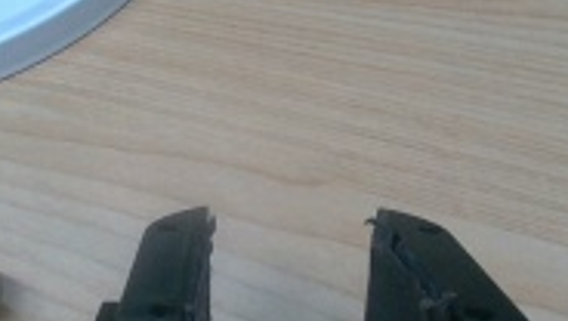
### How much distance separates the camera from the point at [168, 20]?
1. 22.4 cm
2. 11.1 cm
1

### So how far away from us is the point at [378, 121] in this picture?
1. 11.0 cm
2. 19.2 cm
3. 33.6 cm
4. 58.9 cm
2

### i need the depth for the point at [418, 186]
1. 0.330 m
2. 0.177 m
2

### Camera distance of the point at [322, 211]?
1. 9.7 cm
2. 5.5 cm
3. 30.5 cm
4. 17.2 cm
4

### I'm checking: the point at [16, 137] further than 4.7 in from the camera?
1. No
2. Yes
2

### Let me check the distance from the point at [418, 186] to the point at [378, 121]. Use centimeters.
2.4 cm

